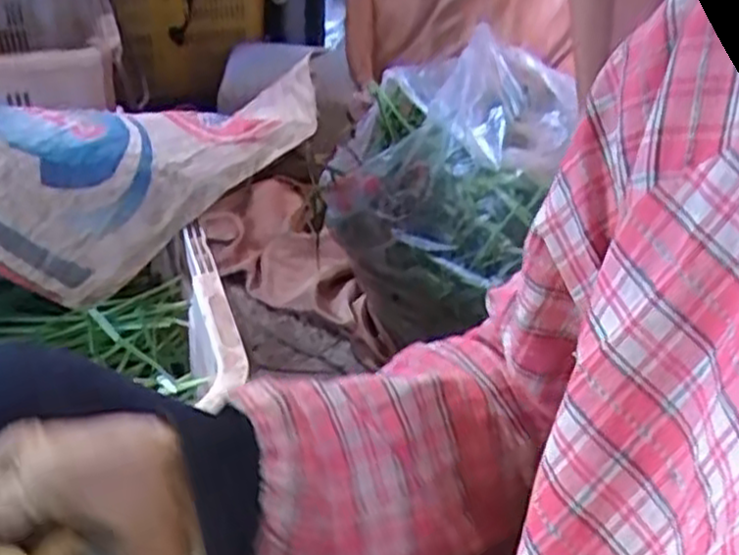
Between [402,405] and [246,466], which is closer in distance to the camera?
[246,466]

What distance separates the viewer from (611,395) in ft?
0.857

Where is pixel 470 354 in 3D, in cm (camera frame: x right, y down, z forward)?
(5.3, 4.0, 40.8)

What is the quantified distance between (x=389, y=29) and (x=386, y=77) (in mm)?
412

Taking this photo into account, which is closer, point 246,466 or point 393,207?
point 246,466

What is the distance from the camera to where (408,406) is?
371 millimetres

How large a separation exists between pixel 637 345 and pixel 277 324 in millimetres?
947

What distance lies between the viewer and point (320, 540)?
1.037ft

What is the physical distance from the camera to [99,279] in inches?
28.92

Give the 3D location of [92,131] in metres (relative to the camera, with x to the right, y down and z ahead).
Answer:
(-0.266, -0.140, 0.745)

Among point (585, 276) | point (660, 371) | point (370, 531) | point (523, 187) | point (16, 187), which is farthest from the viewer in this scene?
point (523, 187)

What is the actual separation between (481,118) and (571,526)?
0.665 m

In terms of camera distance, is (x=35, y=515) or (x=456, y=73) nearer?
(x=35, y=515)

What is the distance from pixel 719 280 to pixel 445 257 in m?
0.641

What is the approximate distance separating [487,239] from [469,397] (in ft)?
1.555

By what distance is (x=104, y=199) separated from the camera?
71.7 cm

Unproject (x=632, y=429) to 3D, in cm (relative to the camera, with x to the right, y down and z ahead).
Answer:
(8.8, 5.1, 26.0)

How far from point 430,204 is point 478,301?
125mm

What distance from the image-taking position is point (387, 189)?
36.88 inches

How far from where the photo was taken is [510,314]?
1.308ft

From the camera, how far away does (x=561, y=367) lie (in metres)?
0.359

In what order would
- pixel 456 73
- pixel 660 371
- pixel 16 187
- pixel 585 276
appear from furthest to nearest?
pixel 456 73 → pixel 16 187 → pixel 585 276 → pixel 660 371

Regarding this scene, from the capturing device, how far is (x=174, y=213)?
73.4 cm
